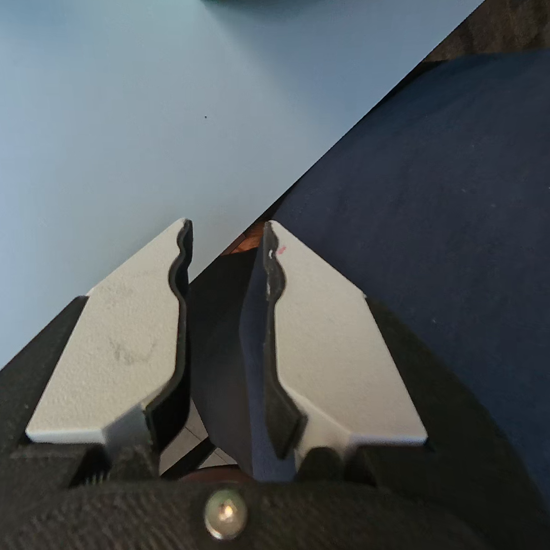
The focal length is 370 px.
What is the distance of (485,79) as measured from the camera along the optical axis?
0.691ft

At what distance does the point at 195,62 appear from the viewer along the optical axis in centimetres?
16.7

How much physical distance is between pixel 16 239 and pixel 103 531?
137 mm

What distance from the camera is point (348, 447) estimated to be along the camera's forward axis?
66 mm

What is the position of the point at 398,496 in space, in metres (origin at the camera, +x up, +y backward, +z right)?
(-0.033, -0.059, 0.018)

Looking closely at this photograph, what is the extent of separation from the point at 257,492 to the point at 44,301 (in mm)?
141

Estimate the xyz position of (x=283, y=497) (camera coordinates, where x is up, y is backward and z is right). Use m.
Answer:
(-0.031, -0.053, 0.001)

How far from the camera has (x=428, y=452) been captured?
2.61 inches

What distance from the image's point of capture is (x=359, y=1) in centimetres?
21.0

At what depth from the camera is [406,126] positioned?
0.680 feet

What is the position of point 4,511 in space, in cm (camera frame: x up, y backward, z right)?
(-3.4, -5.0, -4.0)

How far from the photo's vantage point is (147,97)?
0.158m

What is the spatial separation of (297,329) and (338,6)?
202mm

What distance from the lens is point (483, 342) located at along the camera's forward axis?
14.3 centimetres

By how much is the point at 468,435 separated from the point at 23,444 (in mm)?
76

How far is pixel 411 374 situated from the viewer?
79 millimetres

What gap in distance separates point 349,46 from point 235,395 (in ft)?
0.756
